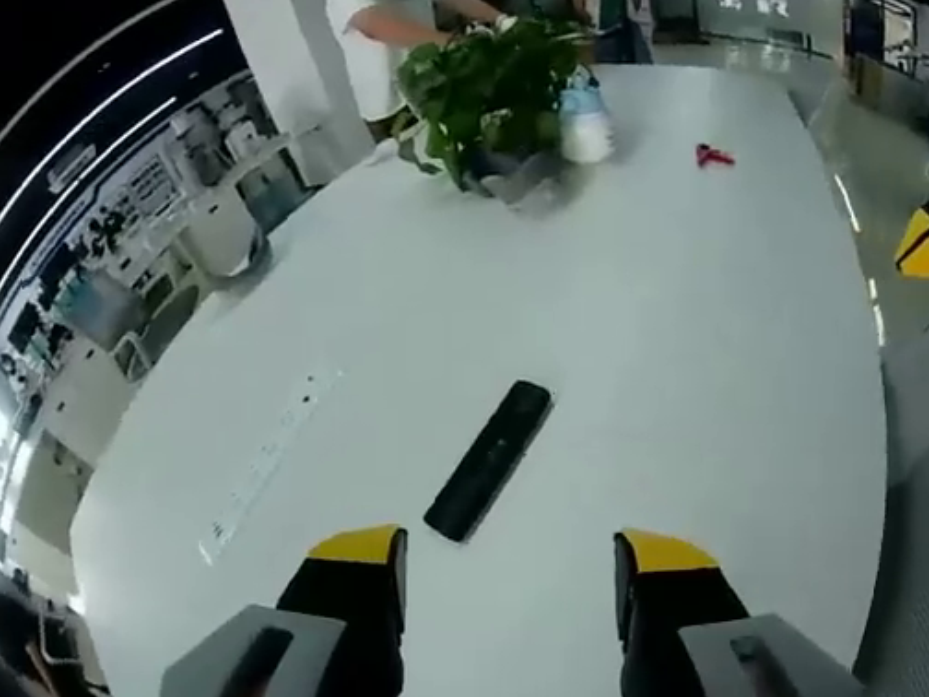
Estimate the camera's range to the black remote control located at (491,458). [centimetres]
The camera is 30.9 cm from the black remote control located at (491,458).

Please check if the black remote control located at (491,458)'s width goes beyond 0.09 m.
no

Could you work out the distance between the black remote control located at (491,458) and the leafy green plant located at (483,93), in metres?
~0.514 m

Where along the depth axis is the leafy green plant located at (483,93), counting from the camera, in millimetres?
It's 509 mm away.

